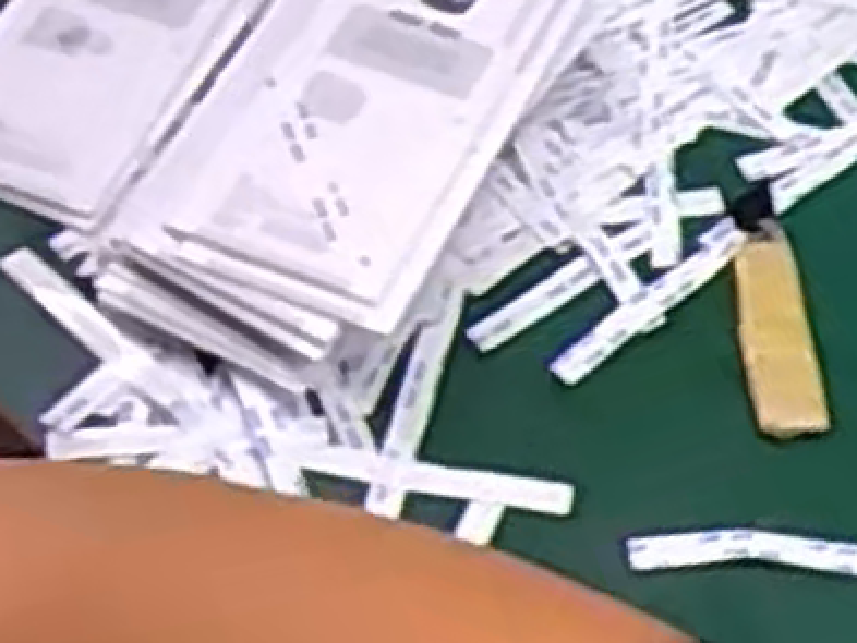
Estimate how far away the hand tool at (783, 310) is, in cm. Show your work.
Edges: (747, 186), (802, 438)
Real size across the view ≈ 8.8 cm
Size in the image = √((802 − 747)² + (438 − 186)²) = 258 px
Focal length ≈ 1720 px
Distance = focal length × real size ÷ size in the image = 1720 × 8.8 ÷ 258 = 58.7 cm
